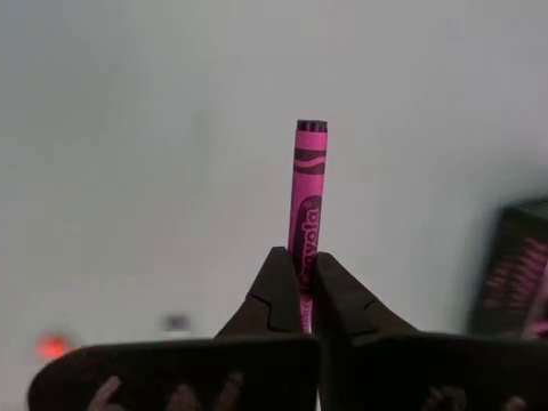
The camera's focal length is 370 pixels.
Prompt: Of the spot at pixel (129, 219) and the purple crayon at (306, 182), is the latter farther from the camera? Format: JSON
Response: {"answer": false}

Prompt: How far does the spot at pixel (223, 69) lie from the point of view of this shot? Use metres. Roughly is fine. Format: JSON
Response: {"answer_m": 0.16}

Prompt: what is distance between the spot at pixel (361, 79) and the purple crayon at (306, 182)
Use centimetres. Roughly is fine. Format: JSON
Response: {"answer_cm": 11}

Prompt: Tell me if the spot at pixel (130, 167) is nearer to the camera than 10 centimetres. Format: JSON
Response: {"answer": false}

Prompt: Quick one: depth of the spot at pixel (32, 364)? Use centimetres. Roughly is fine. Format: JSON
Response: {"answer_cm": 18}

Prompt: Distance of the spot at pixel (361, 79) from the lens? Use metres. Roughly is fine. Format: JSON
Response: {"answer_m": 0.18}

